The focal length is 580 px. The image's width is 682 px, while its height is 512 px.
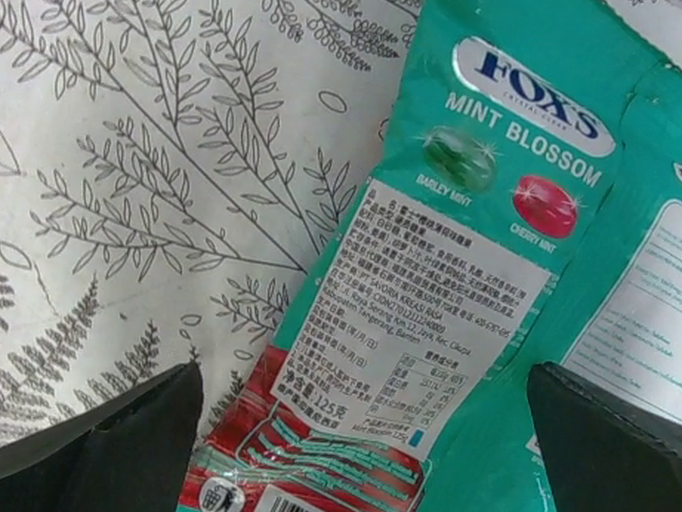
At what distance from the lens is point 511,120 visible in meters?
0.136

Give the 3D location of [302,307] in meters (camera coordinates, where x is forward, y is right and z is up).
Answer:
(0.142, -0.009, -0.013)

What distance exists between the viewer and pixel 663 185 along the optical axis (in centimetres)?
14.3

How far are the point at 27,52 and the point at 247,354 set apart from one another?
91mm

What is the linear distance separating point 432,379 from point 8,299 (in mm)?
110

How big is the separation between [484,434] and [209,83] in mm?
113

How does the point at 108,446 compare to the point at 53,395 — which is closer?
the point at 108,446

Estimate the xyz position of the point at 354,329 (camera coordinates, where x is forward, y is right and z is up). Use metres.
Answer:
(0.140, 0.003, -0.018)

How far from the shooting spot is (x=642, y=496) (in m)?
0.083

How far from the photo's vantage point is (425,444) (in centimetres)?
14.4

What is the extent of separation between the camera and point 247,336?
159mm

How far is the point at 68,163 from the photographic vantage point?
149 millimetres

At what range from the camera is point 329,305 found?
0.140m

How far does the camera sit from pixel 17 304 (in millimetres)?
152

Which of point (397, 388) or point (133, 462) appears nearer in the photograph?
point (133, 462)

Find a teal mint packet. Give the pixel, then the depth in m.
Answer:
[451,236], 0.136 m

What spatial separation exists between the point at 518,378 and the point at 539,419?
0.037ft
